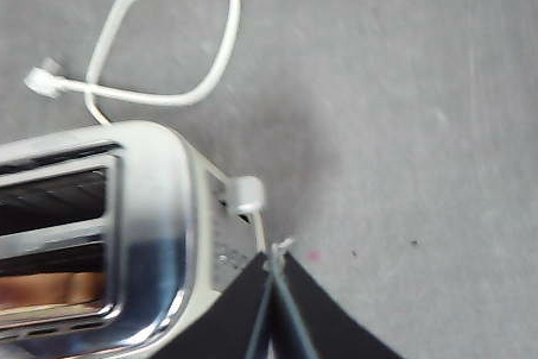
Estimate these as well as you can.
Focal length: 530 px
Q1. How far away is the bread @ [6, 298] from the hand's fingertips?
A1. 0.282 meters.

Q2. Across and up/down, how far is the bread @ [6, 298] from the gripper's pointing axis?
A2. 0.176 meters to the left, 0.135 meters down.

